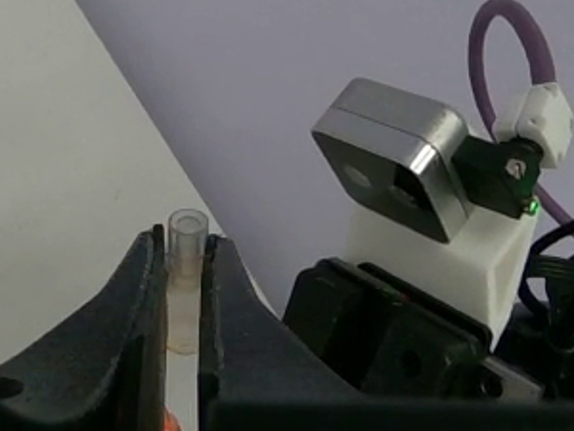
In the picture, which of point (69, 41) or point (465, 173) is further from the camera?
point (69, 41)

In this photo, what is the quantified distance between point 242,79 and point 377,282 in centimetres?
59.6

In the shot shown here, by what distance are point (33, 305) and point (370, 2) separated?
0.426 metres

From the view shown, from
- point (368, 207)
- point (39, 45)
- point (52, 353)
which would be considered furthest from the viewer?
point (39, 45)

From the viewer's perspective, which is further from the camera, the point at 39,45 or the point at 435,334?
the point at 39,45

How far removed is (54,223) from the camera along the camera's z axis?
2.050ft

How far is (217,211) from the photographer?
864mm

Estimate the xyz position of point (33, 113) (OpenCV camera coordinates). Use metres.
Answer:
(-0.231, -0.092, 0.662)

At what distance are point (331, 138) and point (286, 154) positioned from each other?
59.8cm

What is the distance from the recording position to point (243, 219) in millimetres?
856

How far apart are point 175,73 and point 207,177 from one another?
0.123m

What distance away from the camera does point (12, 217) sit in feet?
1.930

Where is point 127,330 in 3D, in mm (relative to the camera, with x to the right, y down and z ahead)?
(-20, 14, 94)

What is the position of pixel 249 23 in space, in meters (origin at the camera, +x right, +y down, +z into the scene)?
(-0.040, -0.203, 0.782)

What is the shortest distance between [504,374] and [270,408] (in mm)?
193

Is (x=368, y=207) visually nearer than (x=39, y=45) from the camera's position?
Yes

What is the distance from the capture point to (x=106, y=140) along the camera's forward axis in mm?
731

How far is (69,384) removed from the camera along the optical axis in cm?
7.5

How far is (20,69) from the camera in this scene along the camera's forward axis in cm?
67.5

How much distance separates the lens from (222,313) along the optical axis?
10.2 centimetres

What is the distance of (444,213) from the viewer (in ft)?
0.712

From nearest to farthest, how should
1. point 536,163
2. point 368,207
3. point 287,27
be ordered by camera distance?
point 536,163, point 368,207, point 287,27

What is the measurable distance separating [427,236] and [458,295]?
0.019m
